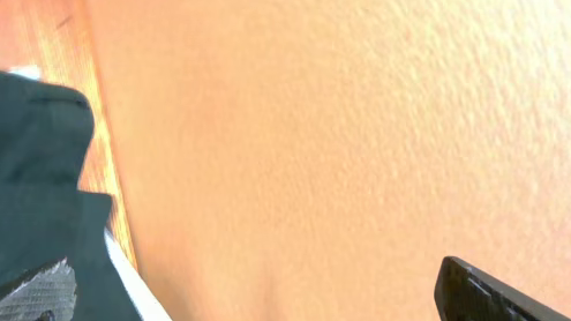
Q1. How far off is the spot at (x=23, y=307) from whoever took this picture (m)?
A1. About 0.073 m.

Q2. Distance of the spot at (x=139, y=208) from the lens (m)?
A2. Roughly 0.308 m.

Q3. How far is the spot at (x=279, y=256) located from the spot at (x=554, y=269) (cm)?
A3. roughly 14.6 cm

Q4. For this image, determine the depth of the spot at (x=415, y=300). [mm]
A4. 215 mm.

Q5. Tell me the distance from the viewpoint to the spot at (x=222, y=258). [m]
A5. The spot at (x=222, y=258) sits about 0.272 m away.

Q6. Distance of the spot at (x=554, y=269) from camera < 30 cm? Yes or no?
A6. Yes.

